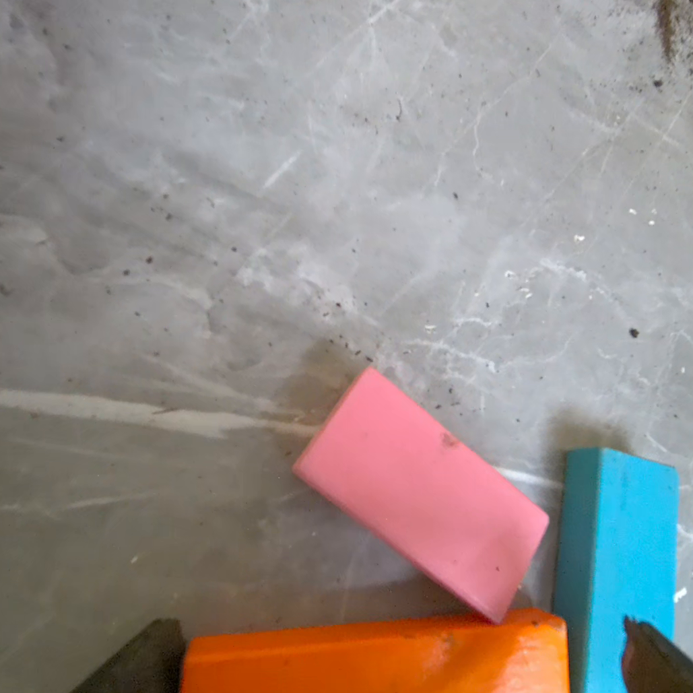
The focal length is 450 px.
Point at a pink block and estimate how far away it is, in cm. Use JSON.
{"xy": [383, 461], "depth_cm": 10.5}
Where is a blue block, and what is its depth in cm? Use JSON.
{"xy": [616, 562], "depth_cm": 12.1}
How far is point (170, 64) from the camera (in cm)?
11.7
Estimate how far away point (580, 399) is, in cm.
14.1
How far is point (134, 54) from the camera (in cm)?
11.4
